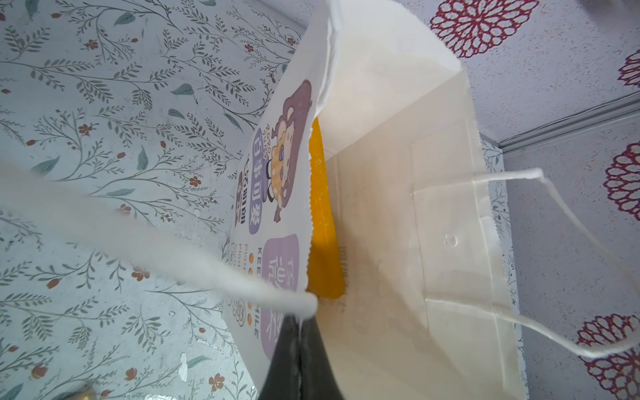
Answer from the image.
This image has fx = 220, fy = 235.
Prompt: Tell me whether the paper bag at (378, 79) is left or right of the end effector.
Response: right

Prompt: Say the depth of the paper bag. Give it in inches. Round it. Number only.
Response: 6

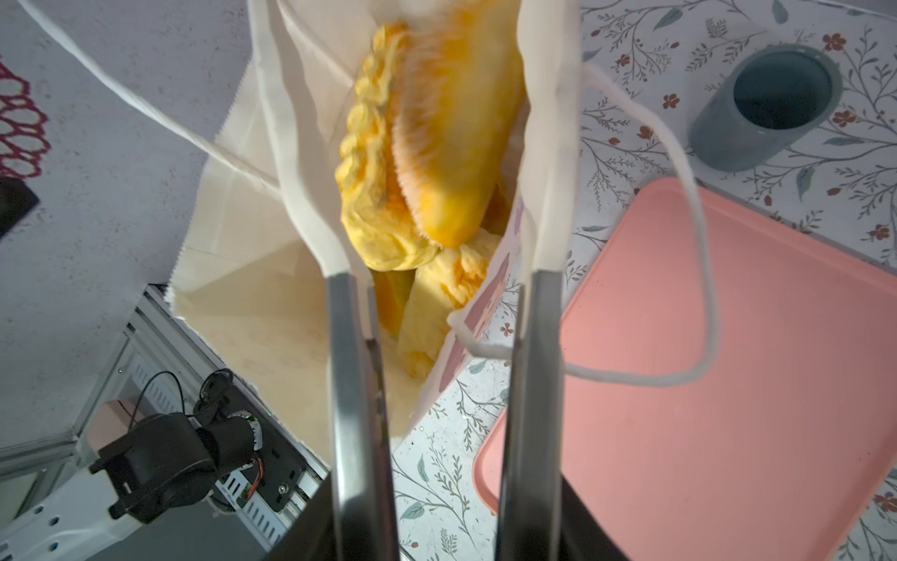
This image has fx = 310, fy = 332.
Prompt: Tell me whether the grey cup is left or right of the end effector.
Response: right

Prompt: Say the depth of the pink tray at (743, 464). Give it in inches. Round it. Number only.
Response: 11

